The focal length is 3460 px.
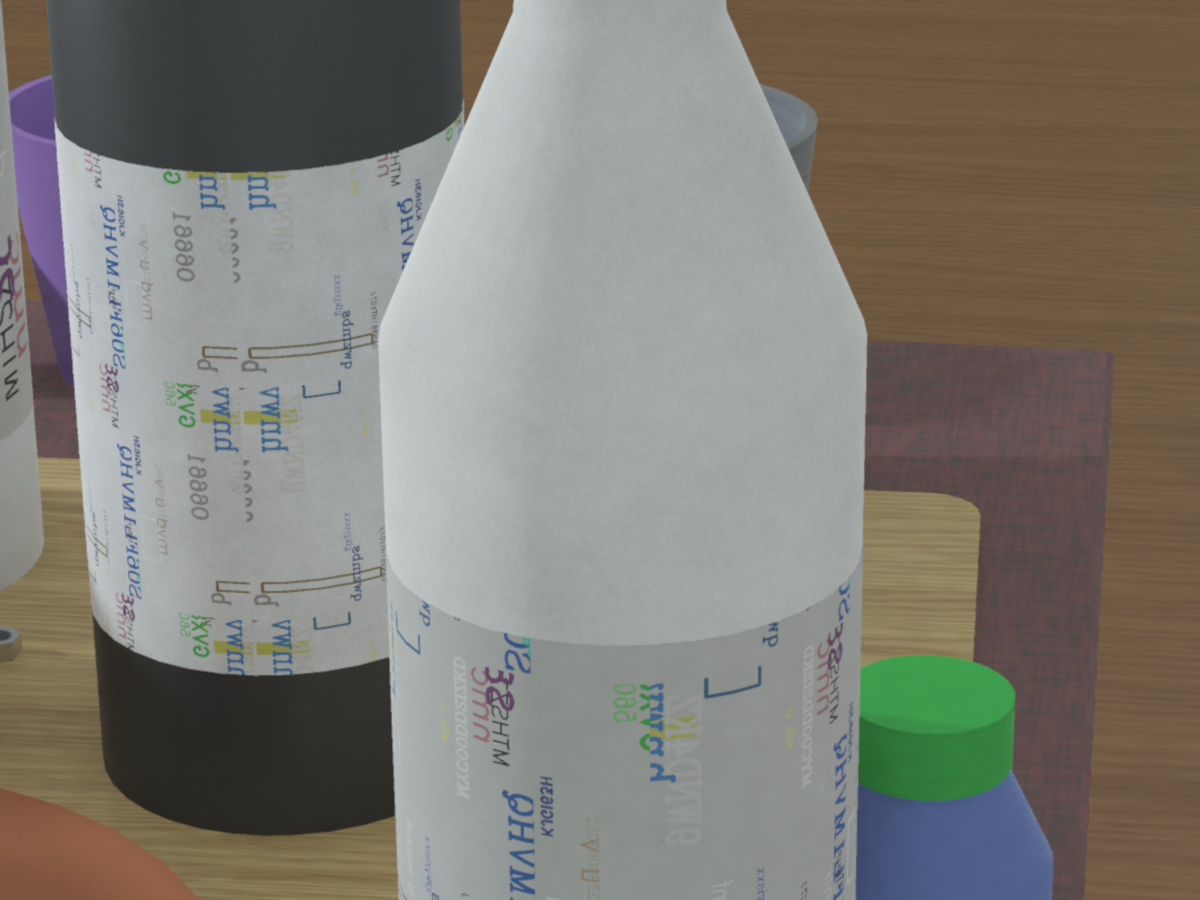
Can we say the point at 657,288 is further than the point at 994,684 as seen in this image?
No

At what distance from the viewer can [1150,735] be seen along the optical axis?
2333 millimetres

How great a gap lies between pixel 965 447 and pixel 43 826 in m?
0.337

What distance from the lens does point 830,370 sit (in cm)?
52.0

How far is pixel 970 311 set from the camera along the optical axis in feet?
10.076

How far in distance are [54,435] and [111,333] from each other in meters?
0.259

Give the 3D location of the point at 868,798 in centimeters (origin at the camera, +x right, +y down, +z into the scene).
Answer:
(4.6, 6.0, 60.0)

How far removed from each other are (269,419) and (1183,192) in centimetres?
271.8

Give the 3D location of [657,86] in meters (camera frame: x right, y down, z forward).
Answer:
(0.008, -0.053, 0.506)

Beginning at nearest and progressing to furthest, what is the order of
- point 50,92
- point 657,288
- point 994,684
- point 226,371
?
1. point 657,288
2. point 994,684
3. point 226,371
4. point 50,92

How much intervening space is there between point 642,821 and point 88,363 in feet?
0.847

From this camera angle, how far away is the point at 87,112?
720mm

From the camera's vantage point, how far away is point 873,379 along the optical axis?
3.352 feet

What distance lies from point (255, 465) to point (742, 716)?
0.230 metres

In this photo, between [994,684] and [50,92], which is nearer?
[994,684]

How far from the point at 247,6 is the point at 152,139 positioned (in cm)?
3.6

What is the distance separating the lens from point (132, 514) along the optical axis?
751mm

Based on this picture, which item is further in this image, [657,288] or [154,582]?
[154,582]

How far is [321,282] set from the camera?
0.721 m

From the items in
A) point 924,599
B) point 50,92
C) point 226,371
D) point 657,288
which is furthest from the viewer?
point 50,92

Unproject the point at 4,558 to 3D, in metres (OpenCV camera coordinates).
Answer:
(-0.153, 0.028, 0.887)

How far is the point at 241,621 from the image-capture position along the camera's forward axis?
0.750 meters

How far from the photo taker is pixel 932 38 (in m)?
3.853
